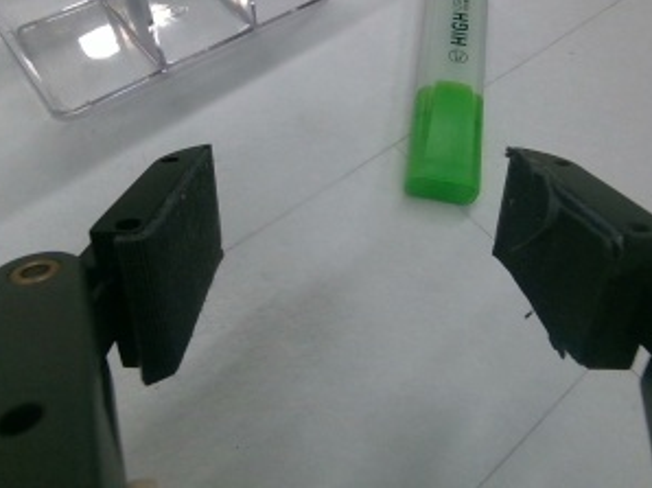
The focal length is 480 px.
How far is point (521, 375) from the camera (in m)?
0.130
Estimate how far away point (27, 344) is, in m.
0.060
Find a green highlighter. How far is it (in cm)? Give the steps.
Position in the image: (445, 145)
Opposite edges: (418, 81), (482, 83)
Apparent size = √((482 − 418)² + (83 − 81)²) = 64 px
True size ≈ 2.2 cm
Distance = focal length × true size / apparent size = 480 × 2.2 / 64 = 16.5 cm
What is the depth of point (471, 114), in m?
0.160
